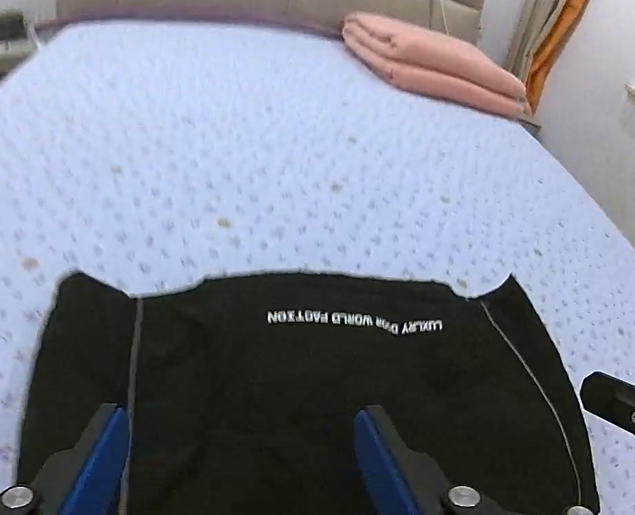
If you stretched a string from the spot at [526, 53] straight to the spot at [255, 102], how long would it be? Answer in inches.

approximately 76.2 inches

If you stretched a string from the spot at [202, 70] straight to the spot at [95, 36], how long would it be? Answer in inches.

approximately 21.1 inches

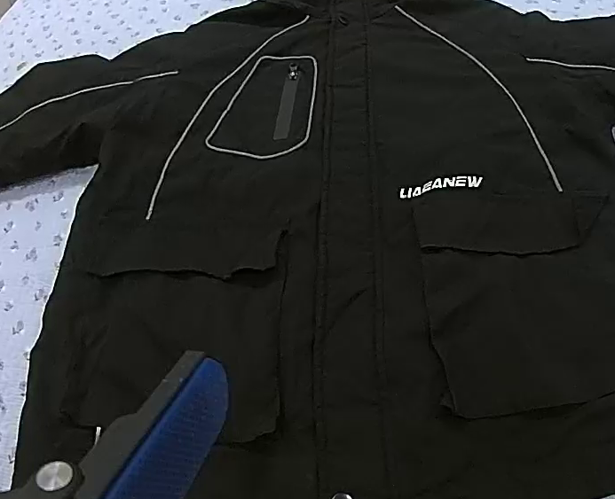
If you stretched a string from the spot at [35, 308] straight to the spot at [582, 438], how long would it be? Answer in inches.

approximately 16.3 inches

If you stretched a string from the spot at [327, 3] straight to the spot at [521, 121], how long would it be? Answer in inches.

approximately 10.5 inches

